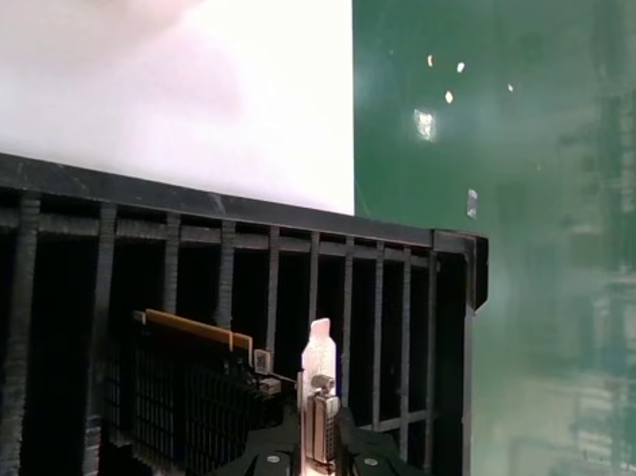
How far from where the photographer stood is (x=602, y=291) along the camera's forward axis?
375.1 centimetres

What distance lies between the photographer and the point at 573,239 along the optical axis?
3.36m

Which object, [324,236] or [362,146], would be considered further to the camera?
[362,146]

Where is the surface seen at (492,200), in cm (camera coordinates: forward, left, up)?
(255.7, -82.4, 18.0)

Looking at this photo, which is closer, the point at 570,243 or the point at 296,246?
the point at 296,246

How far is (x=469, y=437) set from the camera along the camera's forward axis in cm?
47.8

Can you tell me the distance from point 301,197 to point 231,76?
5.48 inches

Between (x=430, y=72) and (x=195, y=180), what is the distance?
1.91 m

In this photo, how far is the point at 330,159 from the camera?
1.893ft

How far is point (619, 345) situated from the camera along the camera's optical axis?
3950 millimetres

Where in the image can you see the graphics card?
(199, 393)

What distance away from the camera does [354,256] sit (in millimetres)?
411

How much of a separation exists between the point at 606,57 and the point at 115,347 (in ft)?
14.97

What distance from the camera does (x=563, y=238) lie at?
324.8 centimetres

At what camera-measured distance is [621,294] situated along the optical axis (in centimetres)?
402.7

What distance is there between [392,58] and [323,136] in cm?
153.3

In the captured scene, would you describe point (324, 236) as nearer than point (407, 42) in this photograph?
Yes

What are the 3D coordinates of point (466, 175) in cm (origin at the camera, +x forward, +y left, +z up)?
(236.7, -65.2, 27.5)
